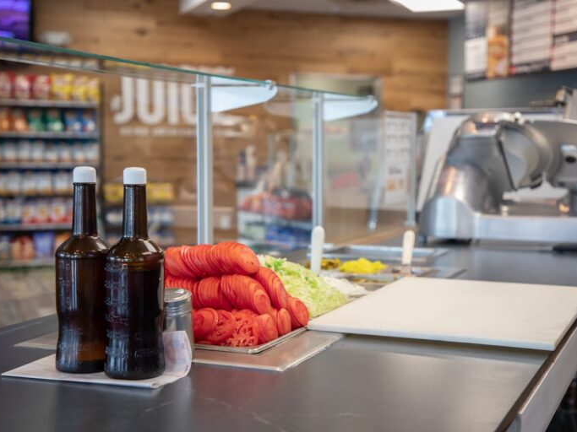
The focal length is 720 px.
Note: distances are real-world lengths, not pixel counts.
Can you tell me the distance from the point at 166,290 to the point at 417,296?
0.64 metres

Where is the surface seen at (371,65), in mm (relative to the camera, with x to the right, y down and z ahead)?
(950, -1731, 8276)

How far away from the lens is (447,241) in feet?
8.92

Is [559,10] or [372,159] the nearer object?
[372,159]

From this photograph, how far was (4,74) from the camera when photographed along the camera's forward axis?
21.9 feet

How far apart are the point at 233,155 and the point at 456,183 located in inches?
102

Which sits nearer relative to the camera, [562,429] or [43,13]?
[562,429]

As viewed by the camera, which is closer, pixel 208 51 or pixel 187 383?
pixel 187 383

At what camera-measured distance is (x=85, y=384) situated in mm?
919

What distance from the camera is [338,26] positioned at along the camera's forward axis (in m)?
8.13

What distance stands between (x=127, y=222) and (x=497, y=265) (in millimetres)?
1492

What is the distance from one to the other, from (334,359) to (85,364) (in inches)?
13.8

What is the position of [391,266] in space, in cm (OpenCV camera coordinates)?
(31, 15, 214)

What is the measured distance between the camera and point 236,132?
4.54 m

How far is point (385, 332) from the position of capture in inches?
45.9

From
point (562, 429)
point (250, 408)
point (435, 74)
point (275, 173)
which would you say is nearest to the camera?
point (250, 408)

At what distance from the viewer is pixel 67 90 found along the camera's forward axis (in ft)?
22.4

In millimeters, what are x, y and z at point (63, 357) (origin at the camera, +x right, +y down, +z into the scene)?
(-298, 188, 961)

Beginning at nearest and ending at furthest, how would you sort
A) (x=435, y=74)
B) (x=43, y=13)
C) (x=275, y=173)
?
(x=275, y=173) < (x=43, y=13) < (x=435, y=74)

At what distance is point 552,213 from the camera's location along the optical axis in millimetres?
2736

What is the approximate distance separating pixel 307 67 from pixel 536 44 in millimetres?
2684

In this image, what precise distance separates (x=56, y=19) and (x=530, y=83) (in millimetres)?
4646

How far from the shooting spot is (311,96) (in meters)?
2.52
